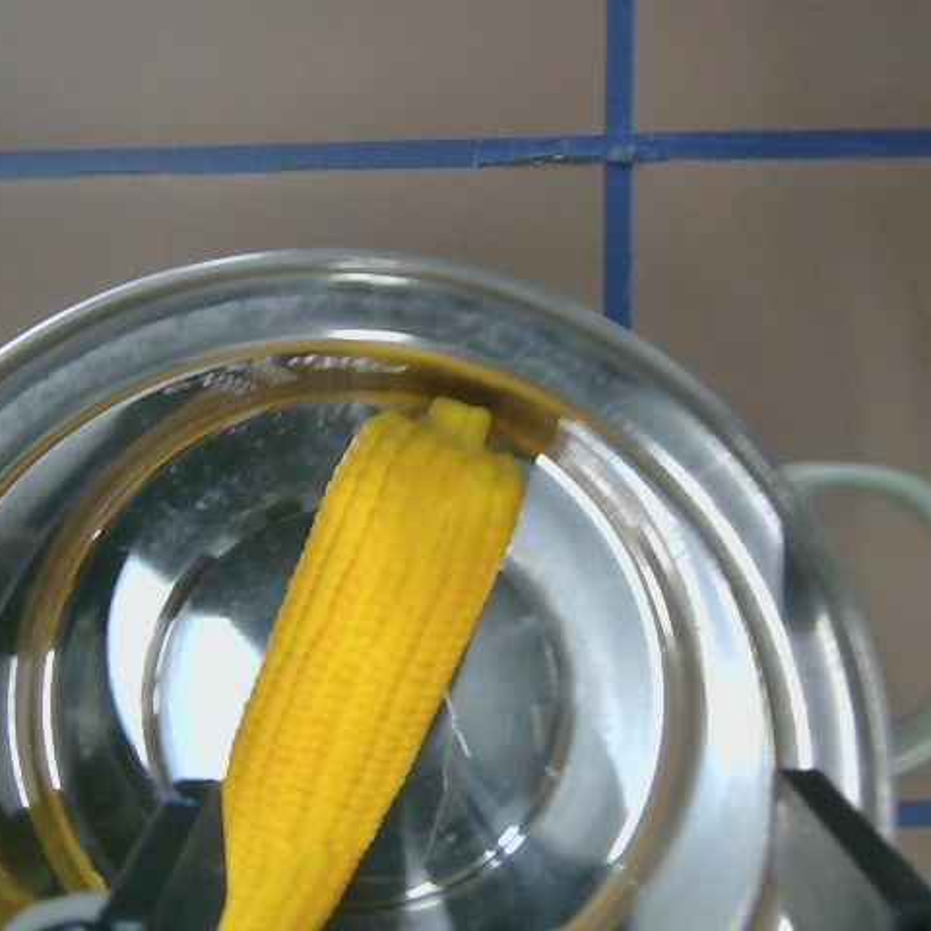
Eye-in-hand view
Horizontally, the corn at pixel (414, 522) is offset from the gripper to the left.
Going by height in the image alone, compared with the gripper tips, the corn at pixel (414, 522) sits higher.
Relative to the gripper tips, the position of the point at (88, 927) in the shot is lower.
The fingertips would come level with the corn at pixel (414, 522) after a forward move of 0.060 metres.
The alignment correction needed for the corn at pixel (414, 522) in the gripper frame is 0.015 metres to the left and 0.039 metres up.
